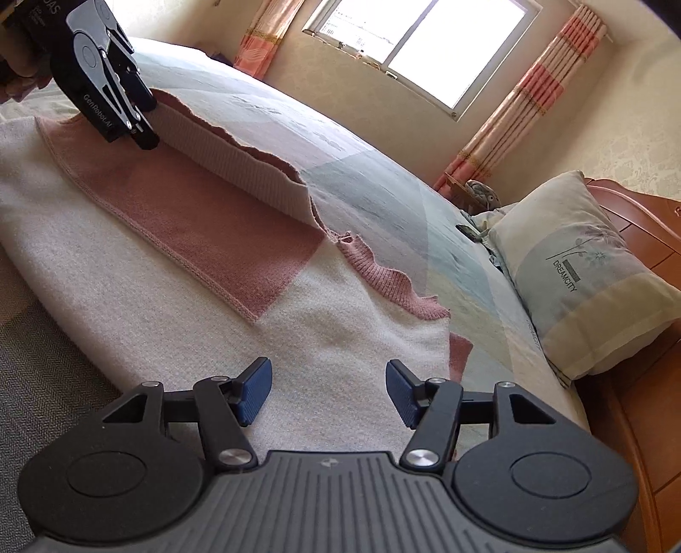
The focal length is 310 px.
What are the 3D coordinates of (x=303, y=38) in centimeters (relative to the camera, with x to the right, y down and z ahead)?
(-20.0, -201.7, 191.4)

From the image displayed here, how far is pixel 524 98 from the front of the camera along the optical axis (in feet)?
5.241

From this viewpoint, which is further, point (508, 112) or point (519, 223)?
point (508, 112)

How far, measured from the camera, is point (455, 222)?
38.60 inches

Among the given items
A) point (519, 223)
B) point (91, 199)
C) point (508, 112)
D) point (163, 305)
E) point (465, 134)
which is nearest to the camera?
point (163, 305)

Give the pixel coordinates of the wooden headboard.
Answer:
(639, 238)

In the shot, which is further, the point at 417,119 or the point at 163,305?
the point at 417,119

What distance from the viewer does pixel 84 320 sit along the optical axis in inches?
4.67

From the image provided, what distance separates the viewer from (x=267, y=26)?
1762mm

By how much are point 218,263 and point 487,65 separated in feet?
8.564

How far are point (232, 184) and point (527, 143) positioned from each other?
2.386 m

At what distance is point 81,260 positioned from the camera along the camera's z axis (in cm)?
13.1

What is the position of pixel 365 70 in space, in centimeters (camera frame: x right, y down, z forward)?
(27.8, -167.7, 196.1)

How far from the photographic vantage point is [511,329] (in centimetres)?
49.5

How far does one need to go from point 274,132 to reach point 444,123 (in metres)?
1.967

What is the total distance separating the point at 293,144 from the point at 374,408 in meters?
0.540

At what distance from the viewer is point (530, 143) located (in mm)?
1800

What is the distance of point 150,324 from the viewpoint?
0.435 ft
